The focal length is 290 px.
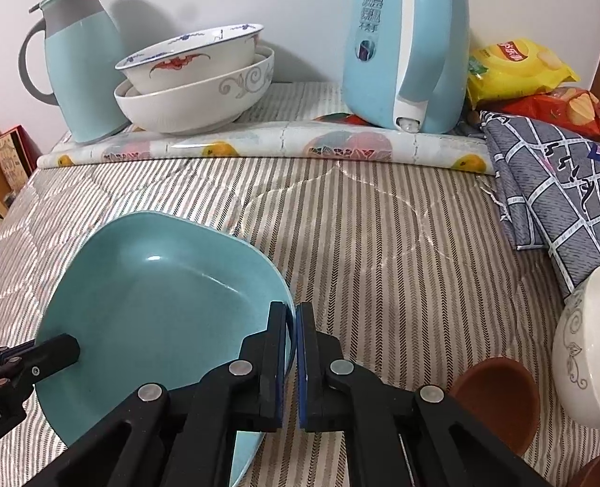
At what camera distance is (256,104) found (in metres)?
0.344

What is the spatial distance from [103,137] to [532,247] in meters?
0.526

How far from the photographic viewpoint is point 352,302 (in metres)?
0.189

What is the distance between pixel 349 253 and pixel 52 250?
0.993ft

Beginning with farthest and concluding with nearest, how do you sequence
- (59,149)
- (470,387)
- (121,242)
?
(59,149)
(121,242)
(470,387)

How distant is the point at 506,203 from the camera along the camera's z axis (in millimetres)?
214

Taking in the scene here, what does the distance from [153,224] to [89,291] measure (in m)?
0.062

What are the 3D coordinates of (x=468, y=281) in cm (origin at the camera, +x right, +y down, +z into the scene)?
(12.8, 2.9, 19.2)

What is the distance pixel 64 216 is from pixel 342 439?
0.347m

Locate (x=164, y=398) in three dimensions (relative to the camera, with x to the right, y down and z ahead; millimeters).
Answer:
(-34, 40, 60)

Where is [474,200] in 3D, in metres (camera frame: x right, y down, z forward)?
(0.165, -0.039, 0.236)

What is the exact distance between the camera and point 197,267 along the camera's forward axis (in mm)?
167

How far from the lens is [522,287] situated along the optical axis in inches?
7.23

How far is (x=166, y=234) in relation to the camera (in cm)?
16.4

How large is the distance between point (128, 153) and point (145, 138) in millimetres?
26

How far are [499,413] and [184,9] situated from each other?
55.7 cm

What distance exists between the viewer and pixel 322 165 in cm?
26.7

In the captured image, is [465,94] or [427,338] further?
[465,94]

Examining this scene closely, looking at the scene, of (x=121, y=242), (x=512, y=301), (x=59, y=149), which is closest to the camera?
(x=121, y=242)

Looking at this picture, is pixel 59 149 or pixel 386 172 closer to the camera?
pixel 386 172

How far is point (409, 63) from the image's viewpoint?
0.591 ft

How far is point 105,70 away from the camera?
0.882 ft

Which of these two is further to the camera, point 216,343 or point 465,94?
point 465,94
